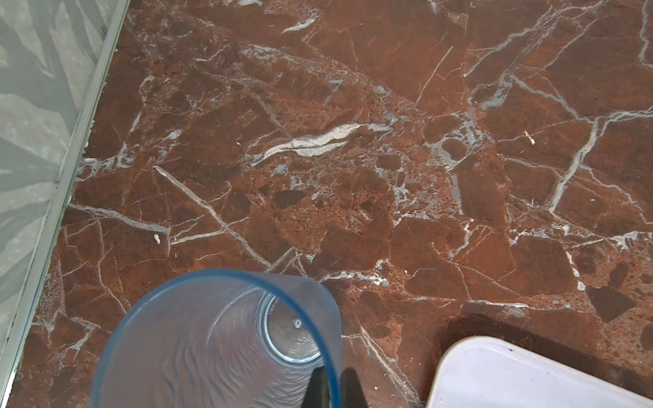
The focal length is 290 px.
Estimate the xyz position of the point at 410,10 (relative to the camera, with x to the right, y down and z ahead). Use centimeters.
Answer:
(7.7, -16.3, 26.8)

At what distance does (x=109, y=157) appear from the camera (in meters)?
0.284

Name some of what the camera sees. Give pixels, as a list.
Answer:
- grey-blue tumbler (205, 380)

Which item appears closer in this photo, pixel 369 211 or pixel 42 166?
pixel 369 211

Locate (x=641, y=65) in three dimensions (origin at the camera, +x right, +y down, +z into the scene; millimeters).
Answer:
(255, -104, 228)

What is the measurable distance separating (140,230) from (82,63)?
23.2 centimetres

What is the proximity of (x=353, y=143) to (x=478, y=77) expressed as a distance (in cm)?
11.8

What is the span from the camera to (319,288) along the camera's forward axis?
0.746ft

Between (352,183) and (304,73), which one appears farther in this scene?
(304,73)

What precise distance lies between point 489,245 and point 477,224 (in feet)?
0.059

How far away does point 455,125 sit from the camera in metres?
0.241

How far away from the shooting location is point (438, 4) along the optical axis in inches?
10.44

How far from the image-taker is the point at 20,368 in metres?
0.256

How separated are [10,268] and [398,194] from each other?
1.328ft

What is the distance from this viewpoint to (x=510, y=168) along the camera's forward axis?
0.227m

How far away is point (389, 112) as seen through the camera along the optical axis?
252mm

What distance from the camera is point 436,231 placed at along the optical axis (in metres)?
0.226
